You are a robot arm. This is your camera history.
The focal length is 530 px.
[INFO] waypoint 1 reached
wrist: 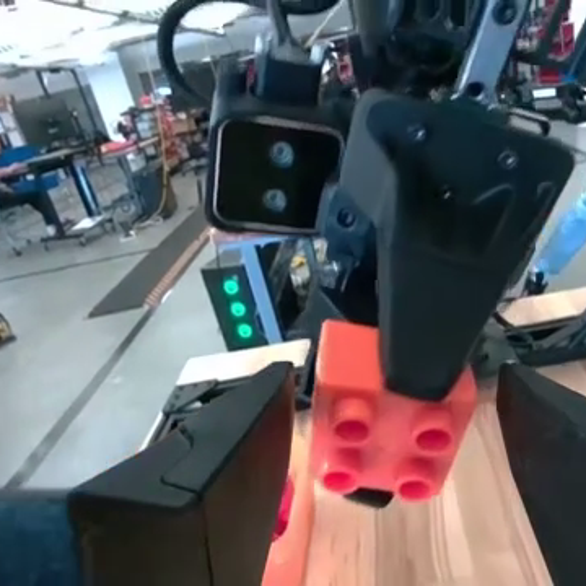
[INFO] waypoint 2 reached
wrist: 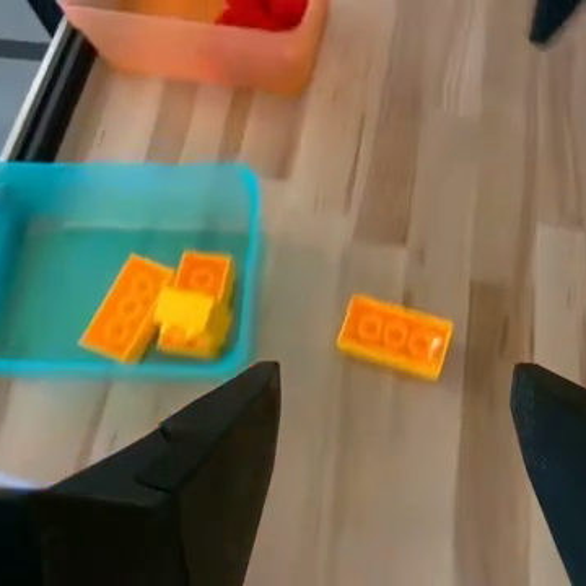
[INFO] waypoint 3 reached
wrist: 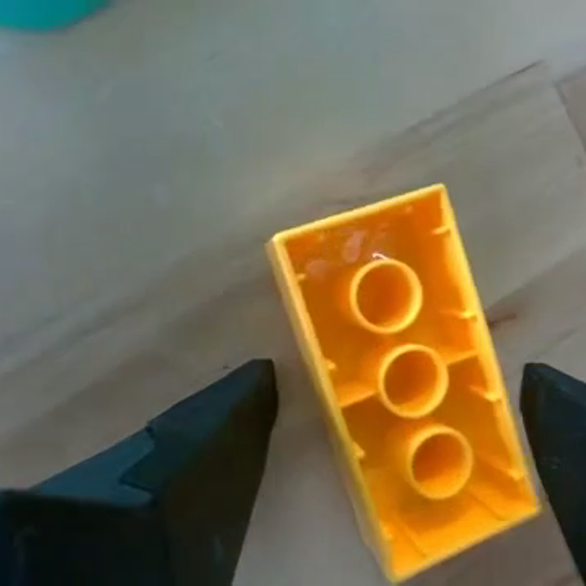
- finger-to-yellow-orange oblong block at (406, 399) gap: 0.015 m
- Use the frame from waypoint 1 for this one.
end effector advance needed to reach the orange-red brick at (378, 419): 0.007 m
